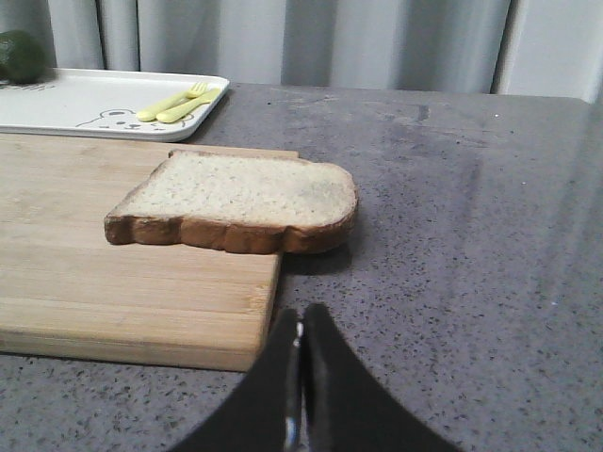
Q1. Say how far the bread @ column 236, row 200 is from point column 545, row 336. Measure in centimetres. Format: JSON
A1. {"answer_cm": 18.3}

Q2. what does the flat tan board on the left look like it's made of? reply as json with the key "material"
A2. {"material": "wood"}

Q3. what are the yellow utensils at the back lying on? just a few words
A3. on the white tray

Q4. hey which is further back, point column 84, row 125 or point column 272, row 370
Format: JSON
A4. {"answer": "point column 84, row 125"}

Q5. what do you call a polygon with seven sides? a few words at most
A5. a heptagon

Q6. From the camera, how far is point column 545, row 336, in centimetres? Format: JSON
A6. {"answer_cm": 23.3}

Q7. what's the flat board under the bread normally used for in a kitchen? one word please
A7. cutting

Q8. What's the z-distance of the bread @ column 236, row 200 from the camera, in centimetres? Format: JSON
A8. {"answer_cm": 28.4}

